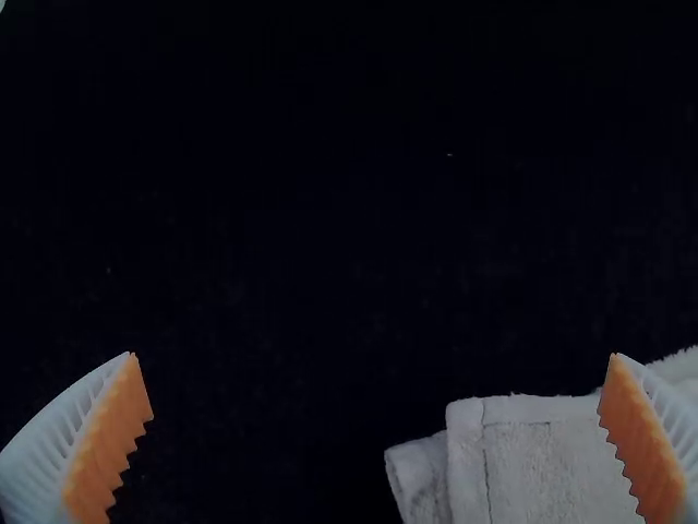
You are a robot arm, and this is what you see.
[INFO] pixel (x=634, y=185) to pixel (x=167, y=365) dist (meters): 0.250
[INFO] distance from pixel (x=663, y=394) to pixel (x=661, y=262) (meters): 0.190
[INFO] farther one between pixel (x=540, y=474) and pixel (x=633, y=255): pixel (x=633, y=255)
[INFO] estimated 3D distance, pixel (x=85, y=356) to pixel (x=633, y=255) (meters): 0.261
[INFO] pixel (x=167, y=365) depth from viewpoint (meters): 0.233
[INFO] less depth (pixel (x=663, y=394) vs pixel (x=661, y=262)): pixel (x=663, y=394)
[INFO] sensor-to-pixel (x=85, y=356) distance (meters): 0.232
